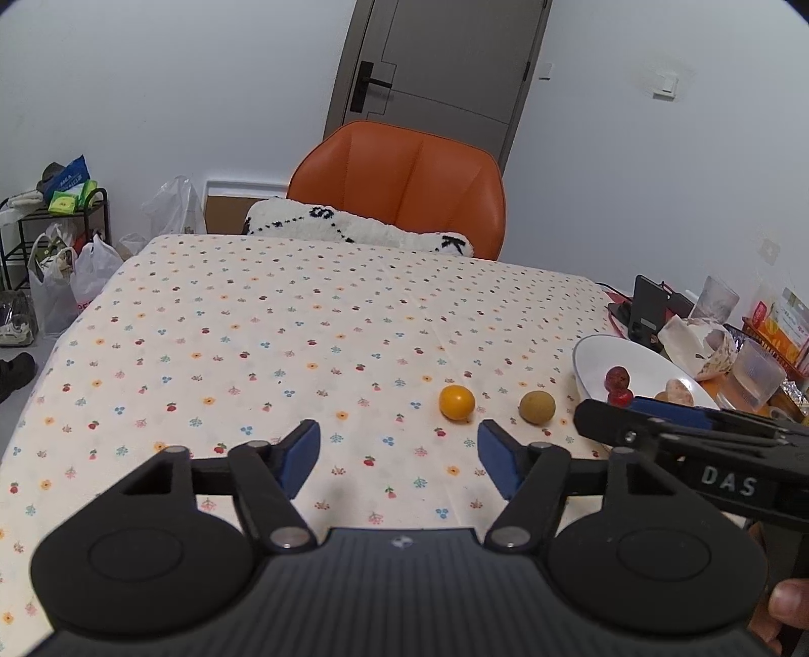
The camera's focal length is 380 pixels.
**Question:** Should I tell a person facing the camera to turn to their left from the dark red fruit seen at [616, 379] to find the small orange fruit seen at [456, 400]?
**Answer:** no

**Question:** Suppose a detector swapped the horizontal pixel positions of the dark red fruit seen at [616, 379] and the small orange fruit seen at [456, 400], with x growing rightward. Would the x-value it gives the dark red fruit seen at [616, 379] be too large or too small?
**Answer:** too small

